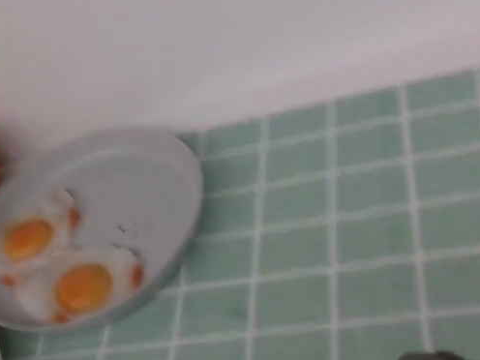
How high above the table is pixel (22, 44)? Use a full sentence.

Relative to the table, the height of pixel (22, 44) is 9.8 cm.

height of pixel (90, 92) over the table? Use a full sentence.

Measured up from the table, pixel (90, 92) is at 4.0 cm.

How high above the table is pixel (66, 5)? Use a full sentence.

Relative to the table, the height of pixel (66, 5) is 11.7 cm.

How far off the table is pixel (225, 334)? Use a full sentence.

Pixel (225, 334) is 0.0 cm above the table.

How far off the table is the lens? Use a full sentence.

The lens's height over the table is 40.0 cm.

